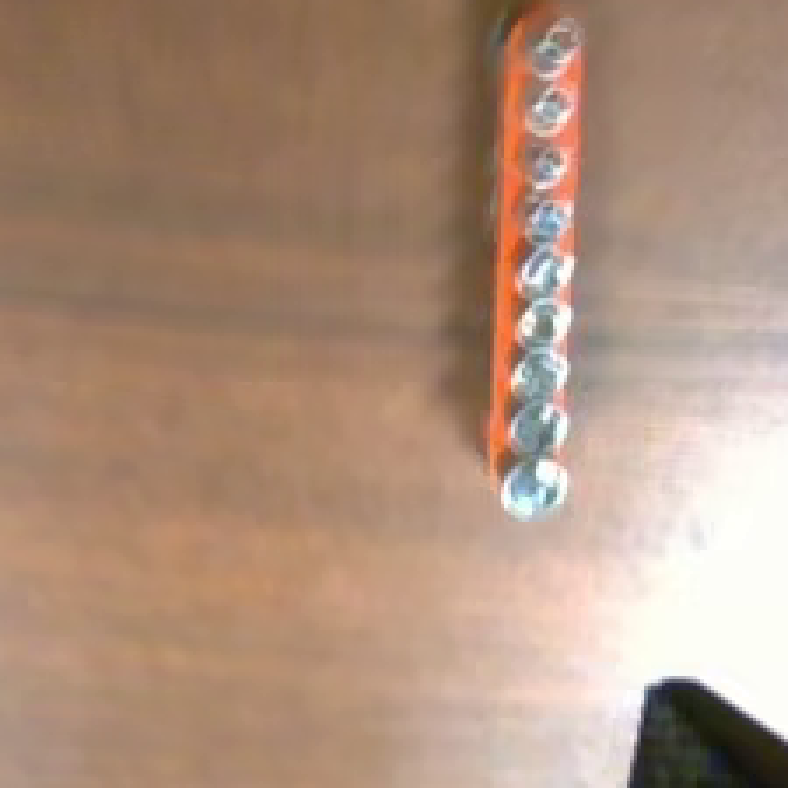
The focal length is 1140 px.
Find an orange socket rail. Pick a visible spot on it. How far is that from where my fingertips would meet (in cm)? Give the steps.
Where the fingertips would meet: pixel (246, 744), depth ≈ 9.5 cm
Orange socket rail: pixel (544, 40), depth ≈ 24.8 cm
Ahead = object depth - fingertip depth = 24.8 - 9.5 = 15.3 cm
Right of the fingertips ≈ 6.3 cm
Down from the fingertips ≈ -10.0 cm
Distance = sqrt(ahead^2 + right^2 + down^2) = sqrt(15.3^2 + 6.3^2 + (-10.0)^2) = 19.3 cm
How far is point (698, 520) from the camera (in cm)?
30.8
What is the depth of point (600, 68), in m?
0.264
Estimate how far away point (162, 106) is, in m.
0.265
